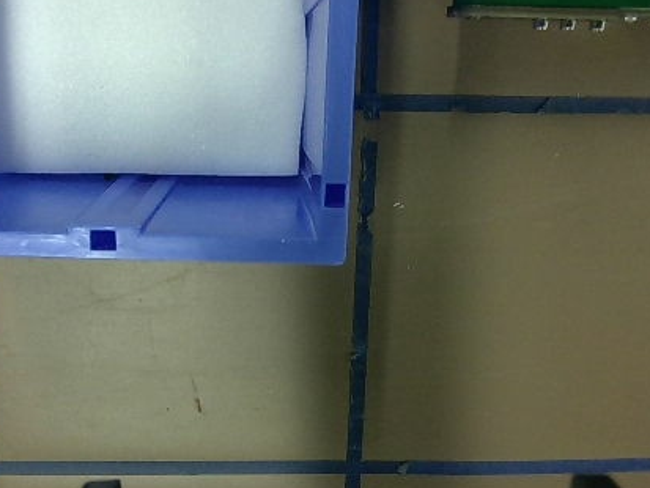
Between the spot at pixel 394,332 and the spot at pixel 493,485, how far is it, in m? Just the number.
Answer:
0.129
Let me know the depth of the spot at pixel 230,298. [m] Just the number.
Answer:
0.451
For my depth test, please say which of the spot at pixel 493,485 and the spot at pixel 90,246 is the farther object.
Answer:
spot at pixel 493,485
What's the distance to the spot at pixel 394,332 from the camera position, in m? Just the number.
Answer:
0.464
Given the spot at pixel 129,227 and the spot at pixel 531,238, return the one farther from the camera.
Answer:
spot at pixel 531,238
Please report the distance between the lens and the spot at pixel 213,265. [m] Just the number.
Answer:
0.445
